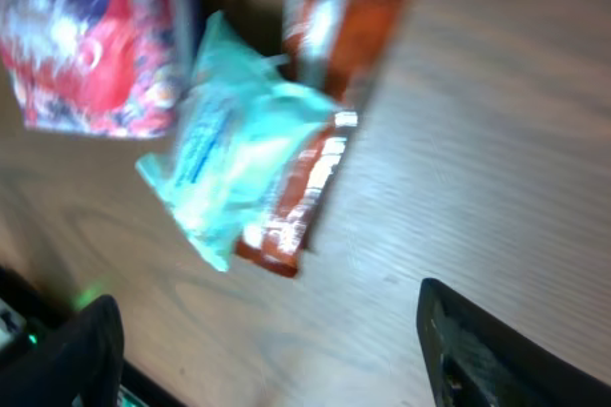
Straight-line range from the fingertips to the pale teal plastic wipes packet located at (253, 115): 0.114 m.
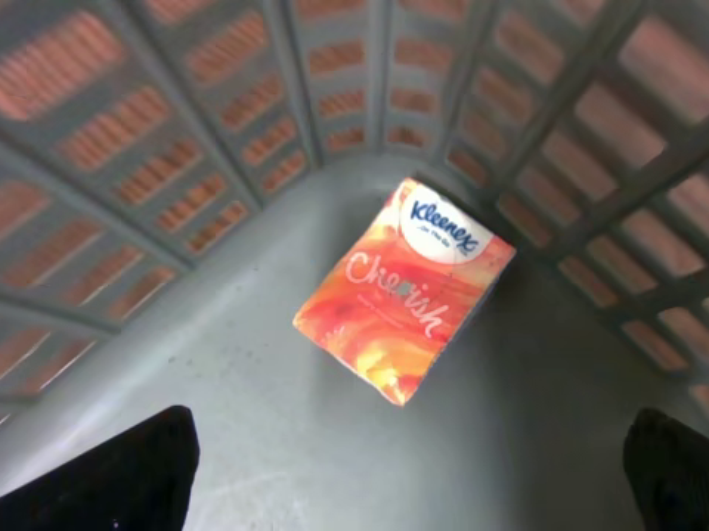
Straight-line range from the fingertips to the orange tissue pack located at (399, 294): 0.082 m.
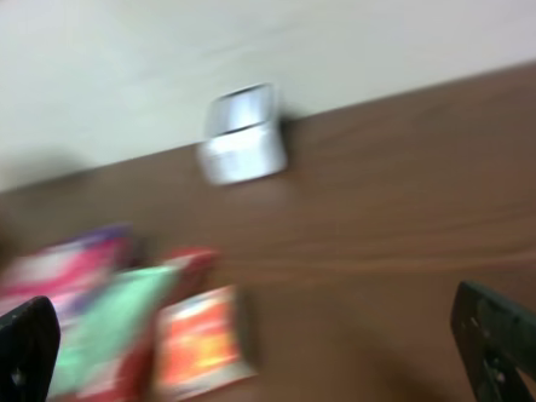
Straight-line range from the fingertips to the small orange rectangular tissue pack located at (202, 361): 0.202 m.
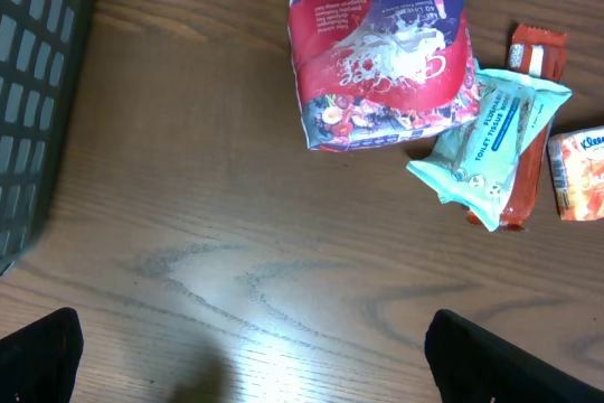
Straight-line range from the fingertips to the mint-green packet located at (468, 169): 0.260 m.
